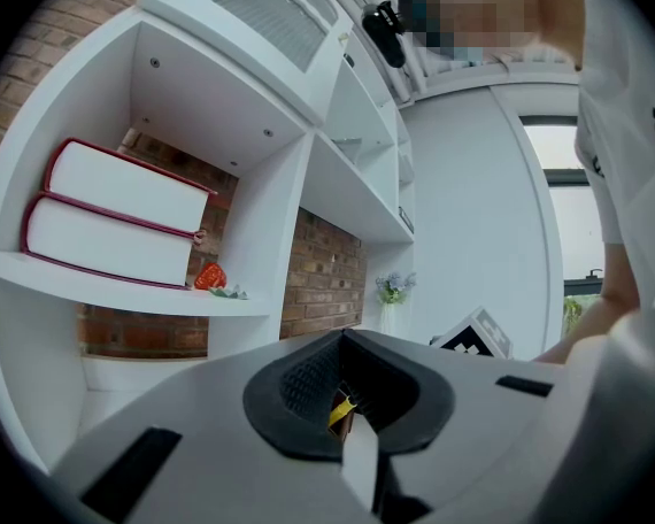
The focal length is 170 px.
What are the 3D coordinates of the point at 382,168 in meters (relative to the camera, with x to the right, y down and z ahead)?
(0.201, -0.349, 0.572)

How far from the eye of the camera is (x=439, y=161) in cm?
96.7

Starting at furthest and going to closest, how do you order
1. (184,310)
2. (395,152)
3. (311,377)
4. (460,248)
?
(460,248)
(395,152)
(184,310)
(311,377)

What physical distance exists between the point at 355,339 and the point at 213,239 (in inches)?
17.13

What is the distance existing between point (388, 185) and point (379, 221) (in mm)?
133

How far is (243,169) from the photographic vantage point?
314 mm

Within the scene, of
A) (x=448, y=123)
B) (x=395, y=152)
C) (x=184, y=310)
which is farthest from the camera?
(x=448, y=123)

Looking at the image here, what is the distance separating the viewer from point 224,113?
0.560 feet

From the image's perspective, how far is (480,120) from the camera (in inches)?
30.14

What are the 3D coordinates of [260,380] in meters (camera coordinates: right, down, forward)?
(-0.027, 0.047, 0.060)

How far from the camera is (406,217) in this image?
1.996 feet

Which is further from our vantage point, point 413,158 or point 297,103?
point 413,158

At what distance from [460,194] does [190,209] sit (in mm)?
1265

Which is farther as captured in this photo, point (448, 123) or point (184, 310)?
point (448, 123)

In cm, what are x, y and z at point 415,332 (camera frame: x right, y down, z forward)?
(40.0, 33.4, 72.0)

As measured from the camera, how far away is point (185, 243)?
0.479 ft

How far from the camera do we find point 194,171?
13.16 inches

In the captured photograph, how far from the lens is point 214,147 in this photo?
245mm

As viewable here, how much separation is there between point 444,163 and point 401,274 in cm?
90.4

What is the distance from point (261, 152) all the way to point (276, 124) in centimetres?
7.5

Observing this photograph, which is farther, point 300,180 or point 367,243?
point 367,243

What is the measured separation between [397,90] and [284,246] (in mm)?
1605

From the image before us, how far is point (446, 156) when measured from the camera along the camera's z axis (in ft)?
3.070
